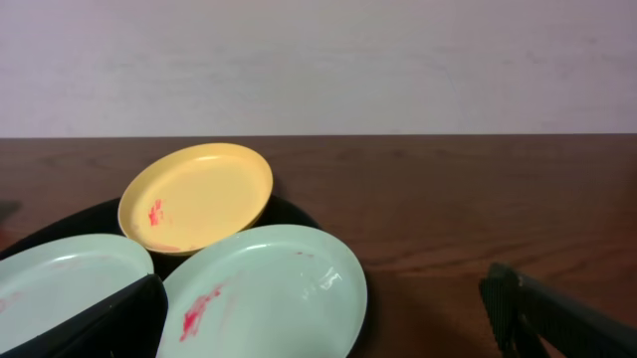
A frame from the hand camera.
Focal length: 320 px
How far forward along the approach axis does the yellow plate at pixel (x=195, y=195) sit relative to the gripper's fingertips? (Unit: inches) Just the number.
11.4

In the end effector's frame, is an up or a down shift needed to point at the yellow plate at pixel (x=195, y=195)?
down

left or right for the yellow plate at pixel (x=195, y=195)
left

